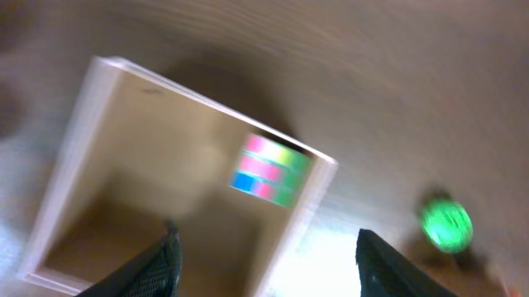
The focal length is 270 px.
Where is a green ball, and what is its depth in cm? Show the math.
Pixel: (445, 219)
Edges: (429, 238), (466, 213)
Span in pixels = √((466 − 429)² + (238 − 213)²) = 45 px
Physical span ≈ 5.4 cm
Distance = focal length × physical span ÷ span in pixels = 270 × 5.4 ÷ 45 = 32.4 cm
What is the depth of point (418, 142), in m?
0.334
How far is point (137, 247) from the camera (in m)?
0.299
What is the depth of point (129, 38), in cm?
28.9
